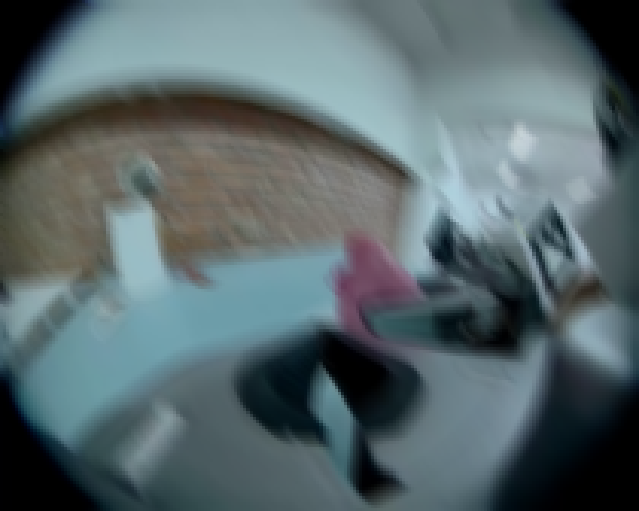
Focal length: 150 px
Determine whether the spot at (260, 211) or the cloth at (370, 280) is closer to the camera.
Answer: The cloth at (370, 280), it seems.
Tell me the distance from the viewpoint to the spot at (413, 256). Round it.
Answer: Depth: 55 in.
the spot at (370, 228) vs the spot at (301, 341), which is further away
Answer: The spot at (370, 228), by depth.
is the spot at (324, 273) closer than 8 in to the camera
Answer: No
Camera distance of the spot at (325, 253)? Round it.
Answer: Its depth is about 29 in.
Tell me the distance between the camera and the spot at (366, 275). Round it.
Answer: Roughly 5 in.
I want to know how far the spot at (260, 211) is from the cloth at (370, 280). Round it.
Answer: It comes to 24 in.
